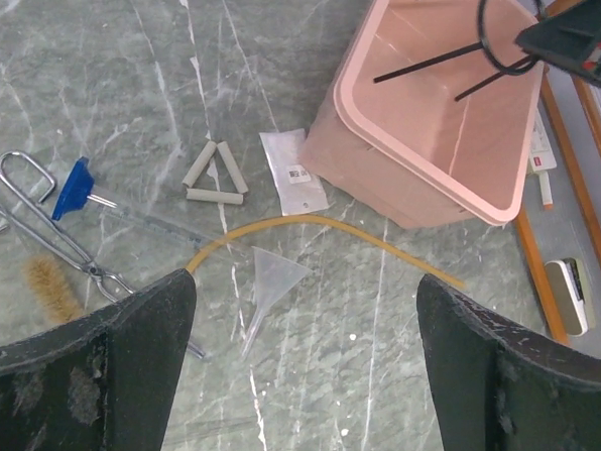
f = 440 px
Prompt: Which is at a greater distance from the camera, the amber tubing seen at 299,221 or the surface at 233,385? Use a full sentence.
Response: Out of the amber tubing seen at 299,221 and the surface at 233,385, the one further from the camera is the amber tubing seen at 299,221.

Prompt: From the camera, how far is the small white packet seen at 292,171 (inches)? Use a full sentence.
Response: In camera coordinates, the small white packet seen at 292,171 has a depth of 18.9 in.

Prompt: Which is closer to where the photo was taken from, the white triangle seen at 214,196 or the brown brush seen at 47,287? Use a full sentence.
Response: Between the brown brush seen at 47,287 and the white triangle seen at 214,196, the nearer to the camera turns out to be the brown brush.

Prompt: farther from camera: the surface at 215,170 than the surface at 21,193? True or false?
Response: true

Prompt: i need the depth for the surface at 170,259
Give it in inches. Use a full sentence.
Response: The distance from the camera to the surface at 170,259 is 16.0 in.

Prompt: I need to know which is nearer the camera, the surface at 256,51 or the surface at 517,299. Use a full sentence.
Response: Of the surface at 256,51 and the surface at 517,299, nearest the camera position is the surface at 256,51.

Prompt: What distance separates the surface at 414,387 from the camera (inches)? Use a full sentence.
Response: Along the camera's viewing axis, the surface at 414,387 is 19.0 in out.

